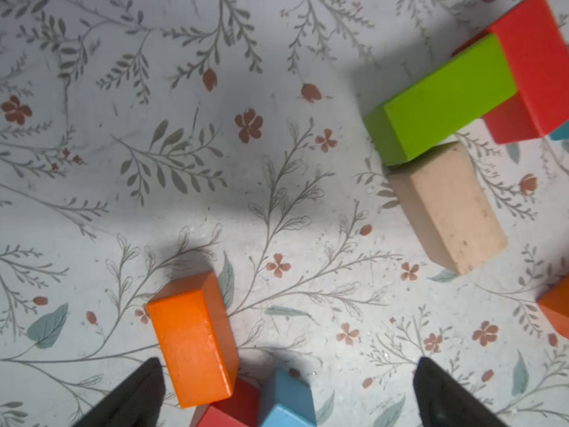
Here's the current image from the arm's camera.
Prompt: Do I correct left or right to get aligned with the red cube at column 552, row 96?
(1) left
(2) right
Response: 2

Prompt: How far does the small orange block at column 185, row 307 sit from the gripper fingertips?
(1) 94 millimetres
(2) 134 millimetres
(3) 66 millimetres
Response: 3

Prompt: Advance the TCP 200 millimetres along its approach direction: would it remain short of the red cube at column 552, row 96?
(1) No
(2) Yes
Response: 1

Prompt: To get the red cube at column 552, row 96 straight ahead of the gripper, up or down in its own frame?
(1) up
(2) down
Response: 1

